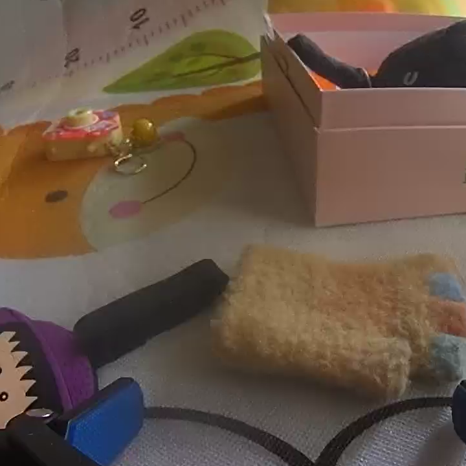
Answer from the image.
- Looking from the camera, should the label 'the black bar is on the right of the fuzzy yellow glove' be rejected?
- yes
- To place a cup beside the fuzzy yellow glove on the side away from the black bar, should it go left or right of the fuzzy yellow glove in the image?
- right
